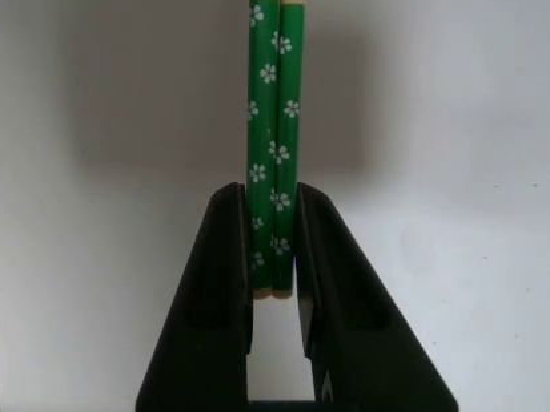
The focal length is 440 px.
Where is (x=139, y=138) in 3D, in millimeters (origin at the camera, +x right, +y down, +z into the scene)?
(-47, -23, 146)

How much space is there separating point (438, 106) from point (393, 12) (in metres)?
0.034

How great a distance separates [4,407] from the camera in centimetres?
18.3

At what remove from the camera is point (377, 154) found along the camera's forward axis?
0.154 m

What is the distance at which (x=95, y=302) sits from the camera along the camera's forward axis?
167 mm

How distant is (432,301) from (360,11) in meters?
0.109

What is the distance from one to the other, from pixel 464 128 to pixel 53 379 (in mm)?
190

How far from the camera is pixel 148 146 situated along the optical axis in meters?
0.147

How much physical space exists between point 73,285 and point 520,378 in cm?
18.7

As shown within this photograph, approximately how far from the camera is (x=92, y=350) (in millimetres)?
175

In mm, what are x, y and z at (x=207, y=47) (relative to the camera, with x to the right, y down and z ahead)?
(-22, -51, 138)

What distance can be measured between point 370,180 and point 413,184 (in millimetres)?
15

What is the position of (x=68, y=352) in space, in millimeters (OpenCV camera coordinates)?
(-86, 62, 175)

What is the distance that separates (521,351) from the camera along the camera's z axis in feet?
0.608

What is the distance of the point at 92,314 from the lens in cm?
16.9

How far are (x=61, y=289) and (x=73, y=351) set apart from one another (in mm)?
30

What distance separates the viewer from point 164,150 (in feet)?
0.487

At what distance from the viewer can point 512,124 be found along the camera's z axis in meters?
0.154
